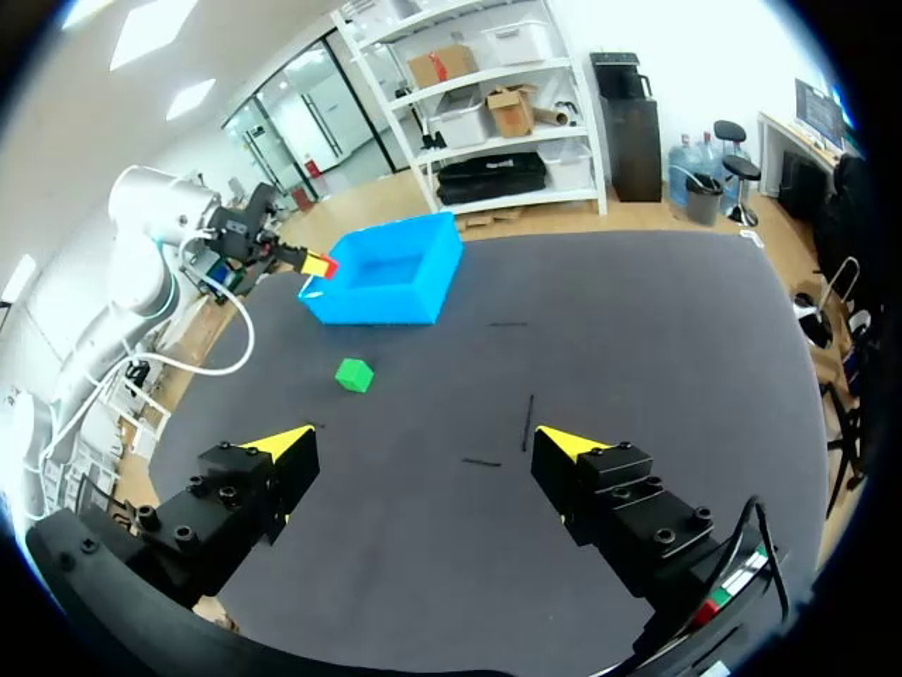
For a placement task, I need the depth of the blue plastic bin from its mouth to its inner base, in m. 0.07
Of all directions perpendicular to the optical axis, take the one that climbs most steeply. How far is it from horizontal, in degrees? 43
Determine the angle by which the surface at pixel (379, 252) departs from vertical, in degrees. 6
